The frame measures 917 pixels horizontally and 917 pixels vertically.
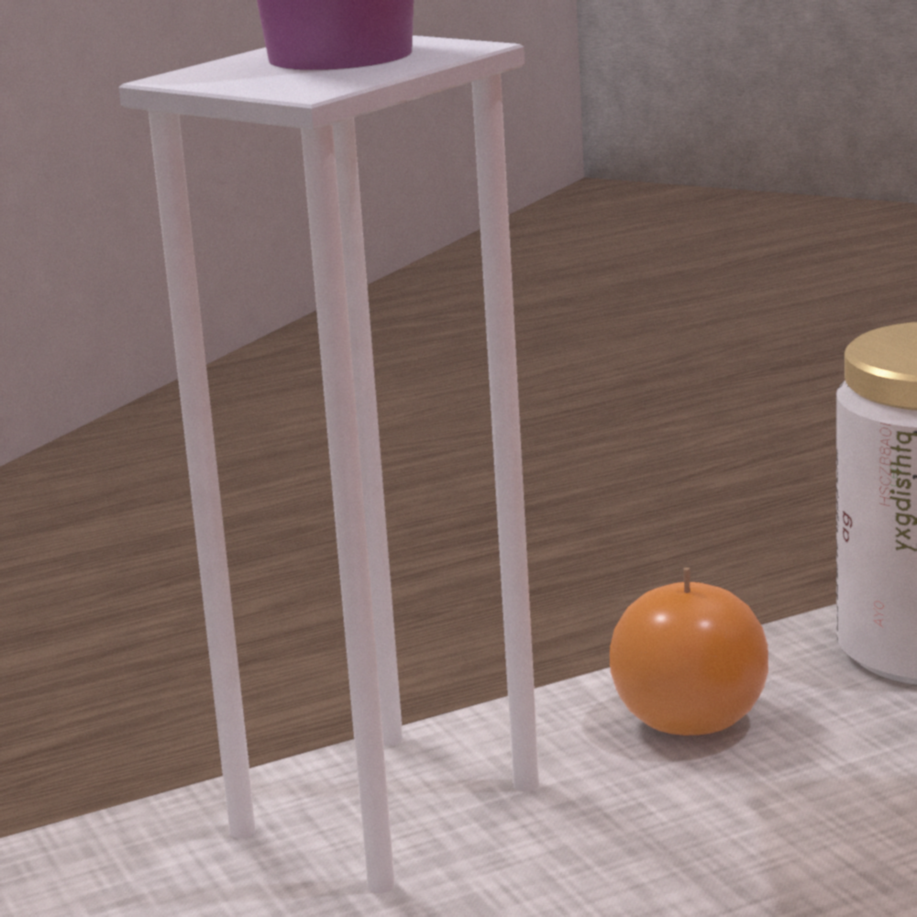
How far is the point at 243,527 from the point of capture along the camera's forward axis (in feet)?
9.92

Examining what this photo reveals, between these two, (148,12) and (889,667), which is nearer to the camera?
(889,667)

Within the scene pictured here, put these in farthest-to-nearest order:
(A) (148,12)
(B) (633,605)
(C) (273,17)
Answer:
(A) (148,12) > (B) (633,605) > (C) (273,17)

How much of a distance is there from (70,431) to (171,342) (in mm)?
277

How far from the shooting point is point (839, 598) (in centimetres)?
93.6

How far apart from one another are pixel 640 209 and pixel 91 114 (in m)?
1.48

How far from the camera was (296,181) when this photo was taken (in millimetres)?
3883

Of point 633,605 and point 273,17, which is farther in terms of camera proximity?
point 633,605

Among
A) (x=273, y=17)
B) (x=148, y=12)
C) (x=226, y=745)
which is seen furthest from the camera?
(x=148, y=12)

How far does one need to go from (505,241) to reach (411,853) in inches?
9.06

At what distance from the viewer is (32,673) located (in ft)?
8.63

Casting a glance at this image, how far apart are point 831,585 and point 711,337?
1.03 m

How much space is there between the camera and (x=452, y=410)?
11.249 ft

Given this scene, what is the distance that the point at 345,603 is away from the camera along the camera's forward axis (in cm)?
75.2

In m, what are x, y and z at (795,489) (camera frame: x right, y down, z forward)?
(0.468, 0.043, 3.033)

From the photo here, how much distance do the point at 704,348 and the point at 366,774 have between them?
2.92m

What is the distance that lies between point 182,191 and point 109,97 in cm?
275.2

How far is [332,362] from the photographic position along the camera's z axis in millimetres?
719

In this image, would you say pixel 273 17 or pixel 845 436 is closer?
pixel 273 17

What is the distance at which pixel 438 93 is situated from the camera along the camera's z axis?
13.957ft

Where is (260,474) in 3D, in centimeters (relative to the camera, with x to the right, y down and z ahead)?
(-29.1, 2.4, 321.5)

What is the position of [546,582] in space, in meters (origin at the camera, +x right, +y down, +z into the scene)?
(0.112, 0.159, 2.788)

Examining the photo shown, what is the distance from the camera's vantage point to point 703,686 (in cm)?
85.6
